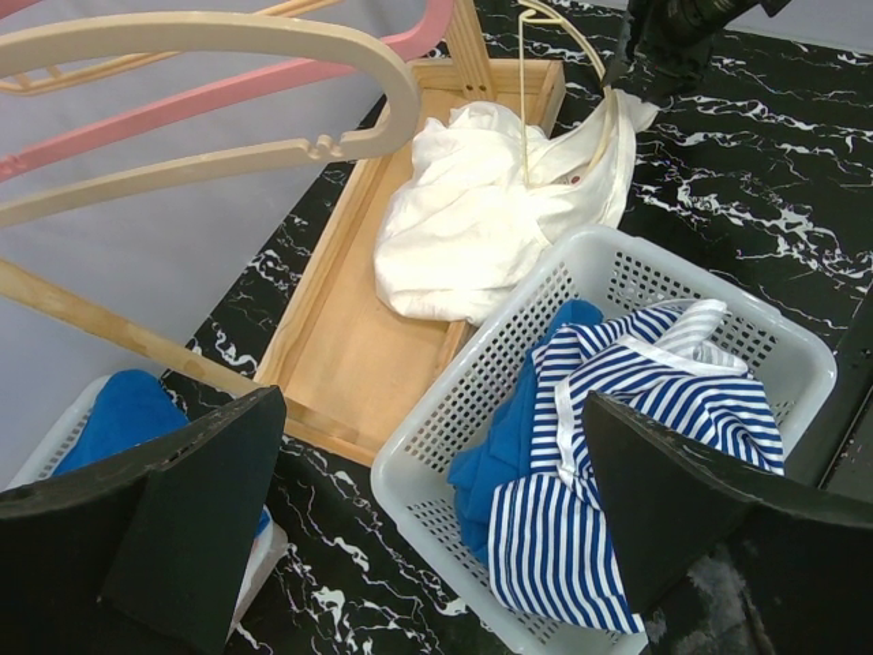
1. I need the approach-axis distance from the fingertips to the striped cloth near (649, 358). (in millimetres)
168 millimetres.
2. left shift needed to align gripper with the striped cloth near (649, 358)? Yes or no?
No.
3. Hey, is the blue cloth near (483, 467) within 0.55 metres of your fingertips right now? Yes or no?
Yes.
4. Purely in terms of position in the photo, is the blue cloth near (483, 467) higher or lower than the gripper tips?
Lower.
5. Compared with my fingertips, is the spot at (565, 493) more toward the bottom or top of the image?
Bottom.
